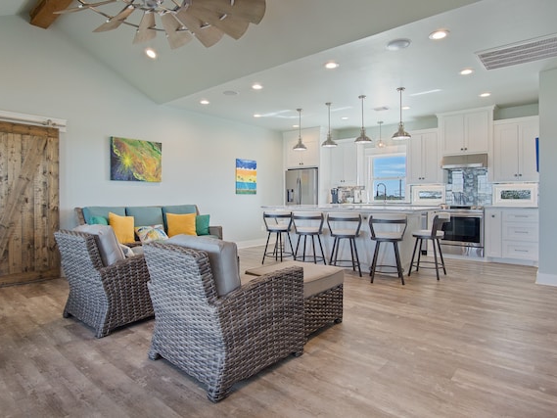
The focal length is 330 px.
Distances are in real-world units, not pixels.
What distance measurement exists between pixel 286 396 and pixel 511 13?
3507 millimetres

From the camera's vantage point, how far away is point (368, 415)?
1.67m

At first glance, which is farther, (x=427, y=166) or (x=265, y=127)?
(x=265, y=127)

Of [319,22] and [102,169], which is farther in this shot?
[102,169]

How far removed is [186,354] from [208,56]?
367 cm

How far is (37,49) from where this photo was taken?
179 inches

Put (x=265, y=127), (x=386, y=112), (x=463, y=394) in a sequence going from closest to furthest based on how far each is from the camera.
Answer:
1. (x=463, y=394)
2. (x=386, y=112)
3. (x=265, y=127)

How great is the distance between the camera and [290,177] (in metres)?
8.04

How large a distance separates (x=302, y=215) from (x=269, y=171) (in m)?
3.11

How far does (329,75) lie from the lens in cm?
436

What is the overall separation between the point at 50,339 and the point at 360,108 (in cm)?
536

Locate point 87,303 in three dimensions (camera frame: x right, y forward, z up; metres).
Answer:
(-1.61, 2.86, -0.80)

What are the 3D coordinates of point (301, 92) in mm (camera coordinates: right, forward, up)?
(346, 5051, 1770)

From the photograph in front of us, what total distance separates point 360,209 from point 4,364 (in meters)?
4.06

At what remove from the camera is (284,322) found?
2203 millimetres

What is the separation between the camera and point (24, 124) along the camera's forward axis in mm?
4440

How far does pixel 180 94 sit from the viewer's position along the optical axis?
536 centimetres

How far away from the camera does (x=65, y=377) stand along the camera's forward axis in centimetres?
208

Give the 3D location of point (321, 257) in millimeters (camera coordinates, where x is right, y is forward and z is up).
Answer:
(718, 5501, -811)

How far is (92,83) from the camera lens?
5.07 meters

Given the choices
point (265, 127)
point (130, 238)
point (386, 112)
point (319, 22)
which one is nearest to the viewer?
point (319, 22)

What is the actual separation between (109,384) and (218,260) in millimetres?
1001

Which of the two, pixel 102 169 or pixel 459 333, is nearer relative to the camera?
pixel 459 333
